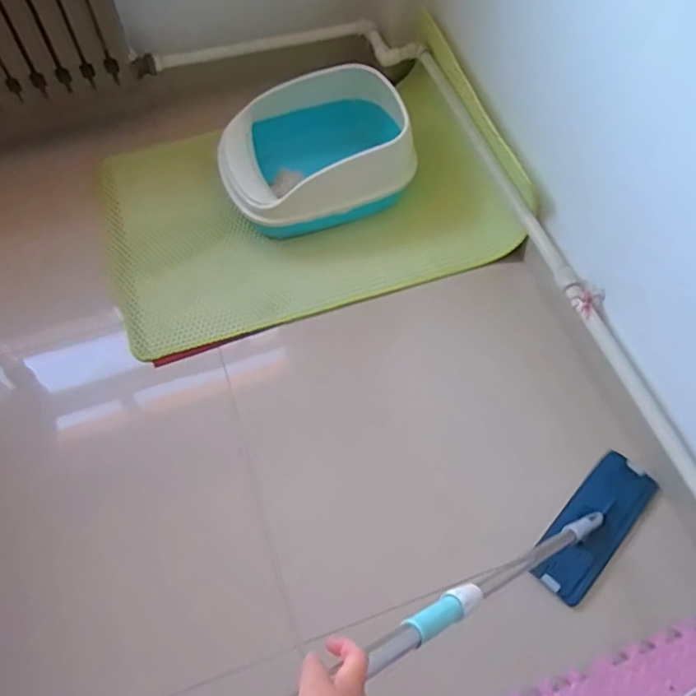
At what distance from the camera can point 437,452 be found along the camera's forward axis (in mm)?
1390

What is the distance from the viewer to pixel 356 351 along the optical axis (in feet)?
4.562

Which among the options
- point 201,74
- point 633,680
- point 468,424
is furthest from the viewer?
point 201,74

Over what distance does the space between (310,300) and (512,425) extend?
22.75 inches

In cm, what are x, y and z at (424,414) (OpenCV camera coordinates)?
(18.6, 16.2, 141.2)

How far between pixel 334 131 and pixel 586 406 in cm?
94.1

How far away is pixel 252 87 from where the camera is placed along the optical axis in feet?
5.513

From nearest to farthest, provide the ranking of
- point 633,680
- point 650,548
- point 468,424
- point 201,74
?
point 633,680 → point 650,548 → point 468,424 → point 201,74

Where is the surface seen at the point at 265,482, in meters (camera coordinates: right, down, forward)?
(-0.171, 0.277, 1.191)

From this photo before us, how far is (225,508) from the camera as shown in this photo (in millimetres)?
1167

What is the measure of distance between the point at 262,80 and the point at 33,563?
4.478ft

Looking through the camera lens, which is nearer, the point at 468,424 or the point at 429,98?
the point at 468,424

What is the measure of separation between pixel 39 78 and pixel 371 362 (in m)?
1.052

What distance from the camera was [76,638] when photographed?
3.469 feet

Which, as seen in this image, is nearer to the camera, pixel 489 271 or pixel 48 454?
pixel 489 271

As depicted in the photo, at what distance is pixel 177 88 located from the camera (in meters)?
1.593

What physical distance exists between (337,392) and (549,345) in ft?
1.768

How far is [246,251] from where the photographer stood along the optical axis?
1.353 m

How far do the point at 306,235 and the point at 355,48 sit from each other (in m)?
0.769

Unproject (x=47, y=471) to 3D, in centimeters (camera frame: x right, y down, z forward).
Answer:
(-101.9, 42.0, 195.8)

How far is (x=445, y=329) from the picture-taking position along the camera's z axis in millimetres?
1434

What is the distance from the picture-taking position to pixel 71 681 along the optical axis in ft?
3.388
